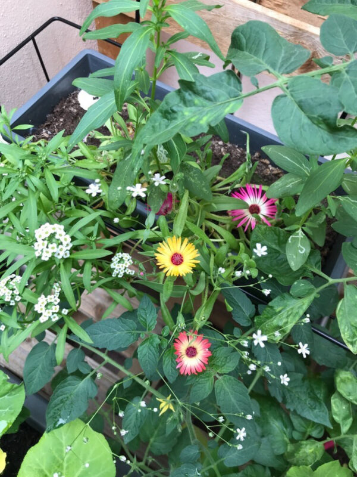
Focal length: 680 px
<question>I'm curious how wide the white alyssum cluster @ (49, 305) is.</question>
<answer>0.027 m wide.</answer>
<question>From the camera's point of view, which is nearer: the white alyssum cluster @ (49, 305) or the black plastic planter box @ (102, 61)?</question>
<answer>Pretty sure it's the white alyssum cluster.</answer>
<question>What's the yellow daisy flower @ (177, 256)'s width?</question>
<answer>0.038 m or so.</answer>
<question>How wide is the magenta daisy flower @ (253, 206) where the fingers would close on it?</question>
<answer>0.050 m or so.</answer>
